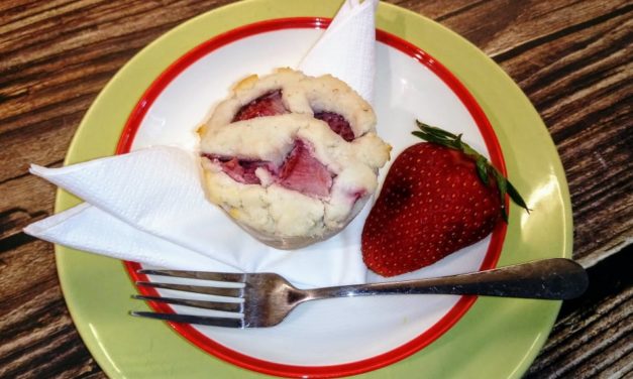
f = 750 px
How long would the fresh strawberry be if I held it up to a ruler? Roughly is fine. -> 6 centimetres
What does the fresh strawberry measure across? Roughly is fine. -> 4 centimetres
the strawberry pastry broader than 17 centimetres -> no
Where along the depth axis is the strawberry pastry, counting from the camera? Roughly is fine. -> 28 centimetres
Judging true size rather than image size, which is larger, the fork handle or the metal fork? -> the metal fork
